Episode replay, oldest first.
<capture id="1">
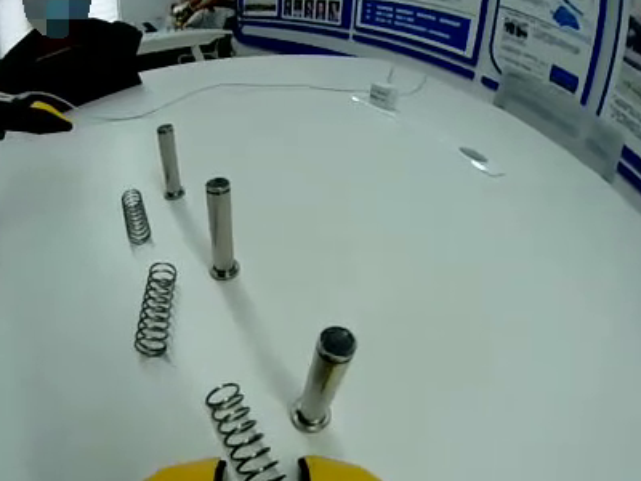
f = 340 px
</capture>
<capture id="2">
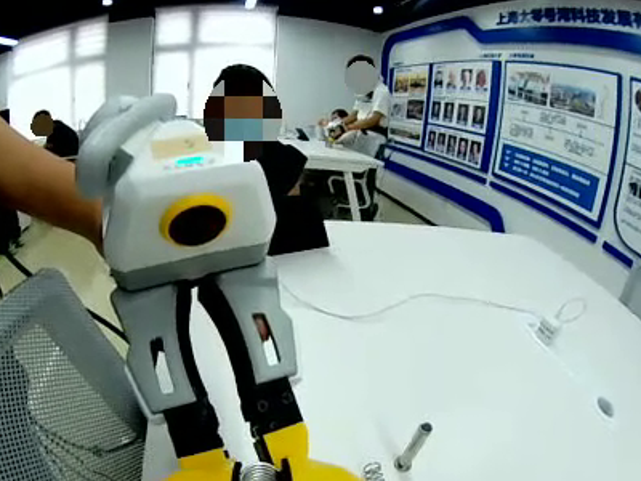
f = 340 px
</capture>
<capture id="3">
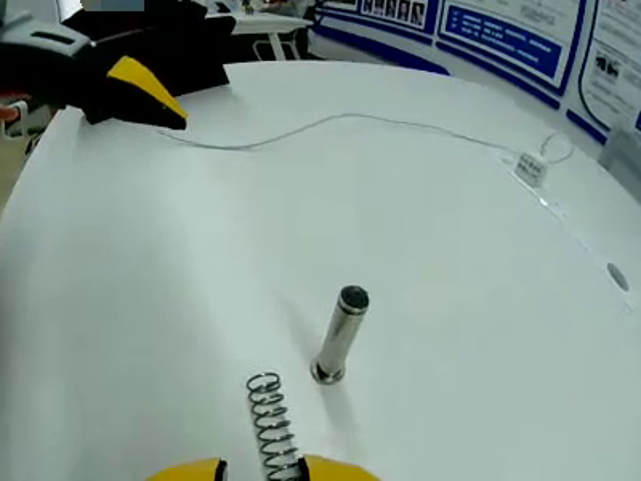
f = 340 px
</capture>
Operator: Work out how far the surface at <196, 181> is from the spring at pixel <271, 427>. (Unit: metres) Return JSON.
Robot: {"estimate_m": 0.206}
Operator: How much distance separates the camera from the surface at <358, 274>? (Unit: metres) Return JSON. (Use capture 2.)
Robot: {"estimate_m": 0.594}
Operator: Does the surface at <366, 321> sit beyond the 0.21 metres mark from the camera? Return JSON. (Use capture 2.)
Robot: {"estimate": true}
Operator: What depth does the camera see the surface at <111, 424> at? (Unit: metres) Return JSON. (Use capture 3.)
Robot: {"estimate_m": 0.115}
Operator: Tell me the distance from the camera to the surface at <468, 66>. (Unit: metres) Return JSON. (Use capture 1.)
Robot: {"estimate_m": 1.918}
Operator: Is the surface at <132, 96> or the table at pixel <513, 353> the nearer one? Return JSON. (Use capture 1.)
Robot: {"estimate": "table at pixel <513, 353>"}
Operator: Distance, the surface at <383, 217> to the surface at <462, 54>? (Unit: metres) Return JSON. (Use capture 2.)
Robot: {"estimate_m": 2.111}
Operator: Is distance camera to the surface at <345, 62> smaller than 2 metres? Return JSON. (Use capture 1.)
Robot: {"estimate": true}
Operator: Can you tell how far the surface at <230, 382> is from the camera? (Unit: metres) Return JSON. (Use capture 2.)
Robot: {"estimate_m": 0.317}
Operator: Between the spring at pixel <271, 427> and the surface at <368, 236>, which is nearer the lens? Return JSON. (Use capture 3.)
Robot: {"estimate": "spring at pixel <271, 427>"}
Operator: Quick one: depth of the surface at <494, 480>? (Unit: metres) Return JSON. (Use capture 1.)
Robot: {"estimate_m": 0.112}
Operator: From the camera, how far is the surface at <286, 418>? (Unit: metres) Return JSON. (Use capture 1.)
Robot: {"estimate_m": 0.125}
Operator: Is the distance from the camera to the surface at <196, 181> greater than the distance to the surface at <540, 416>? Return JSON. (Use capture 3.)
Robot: {"estimate": true}
